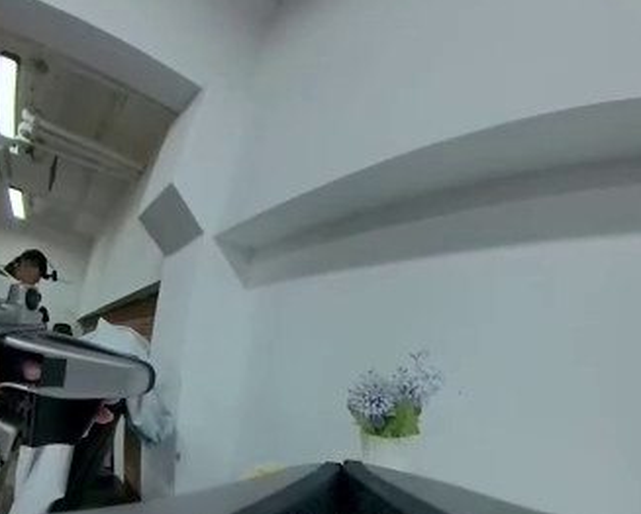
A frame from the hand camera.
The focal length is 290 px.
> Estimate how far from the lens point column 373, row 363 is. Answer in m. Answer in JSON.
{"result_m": 0.630}
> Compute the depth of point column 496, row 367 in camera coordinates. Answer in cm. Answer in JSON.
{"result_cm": 45.6}
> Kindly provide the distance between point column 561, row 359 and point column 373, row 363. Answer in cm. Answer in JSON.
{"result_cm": 38.8}
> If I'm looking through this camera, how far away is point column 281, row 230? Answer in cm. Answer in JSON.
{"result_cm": 95.1}
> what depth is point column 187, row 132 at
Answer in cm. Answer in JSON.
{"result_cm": 107.4}
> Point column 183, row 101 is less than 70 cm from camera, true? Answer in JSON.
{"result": false}
